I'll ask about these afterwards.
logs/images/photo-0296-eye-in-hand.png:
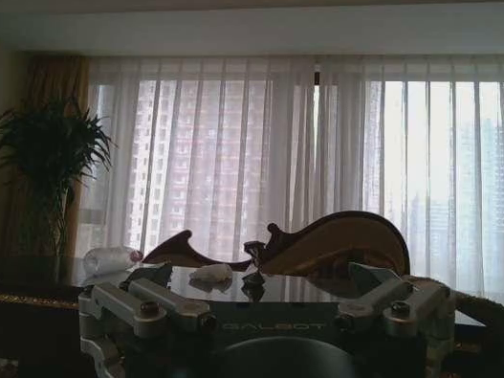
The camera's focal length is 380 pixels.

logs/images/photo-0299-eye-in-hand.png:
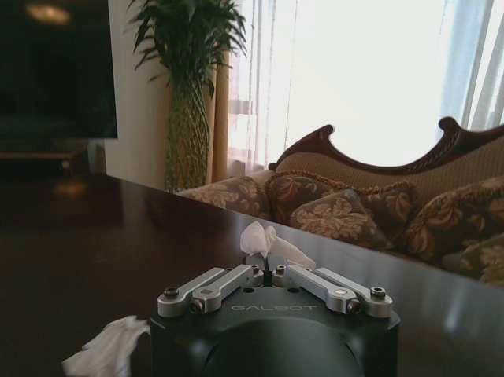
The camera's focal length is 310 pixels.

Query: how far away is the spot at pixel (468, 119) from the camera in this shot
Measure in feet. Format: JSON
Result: {"answer_ft": 5.8}
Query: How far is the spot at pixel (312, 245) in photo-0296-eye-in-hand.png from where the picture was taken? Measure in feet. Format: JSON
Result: {"answer_ft": 7.3}
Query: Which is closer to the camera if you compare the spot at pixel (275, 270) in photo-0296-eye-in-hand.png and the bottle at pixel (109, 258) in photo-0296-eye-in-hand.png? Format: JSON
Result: {"answer": "bottle at pixel (109, 258) in photo-0296-eye-in-hand.png"}
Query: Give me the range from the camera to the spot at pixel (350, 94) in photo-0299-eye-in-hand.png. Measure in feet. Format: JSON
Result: {"answer_ft": 6.9}
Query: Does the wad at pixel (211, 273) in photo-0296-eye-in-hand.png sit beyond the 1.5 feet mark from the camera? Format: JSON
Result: {"answer": true}
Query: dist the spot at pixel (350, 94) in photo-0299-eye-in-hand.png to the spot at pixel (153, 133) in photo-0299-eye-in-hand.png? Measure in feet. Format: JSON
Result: {"answer_ft": 5.6}
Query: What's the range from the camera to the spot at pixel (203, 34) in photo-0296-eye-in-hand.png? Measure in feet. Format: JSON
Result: {"answer_ft": 8.5}
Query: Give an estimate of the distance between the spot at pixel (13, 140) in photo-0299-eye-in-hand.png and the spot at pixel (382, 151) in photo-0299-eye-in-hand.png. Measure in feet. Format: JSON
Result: {"answer_ft": 8.1}
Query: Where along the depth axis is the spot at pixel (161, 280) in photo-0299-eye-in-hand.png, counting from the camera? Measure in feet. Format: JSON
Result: {"answer_ft": 1.2}
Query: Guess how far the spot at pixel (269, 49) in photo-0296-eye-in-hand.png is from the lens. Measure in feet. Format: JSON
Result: {"answer_ft": 9.2}
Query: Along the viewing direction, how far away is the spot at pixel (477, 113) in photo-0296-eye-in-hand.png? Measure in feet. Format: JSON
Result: {"answer_ft": 9.2}
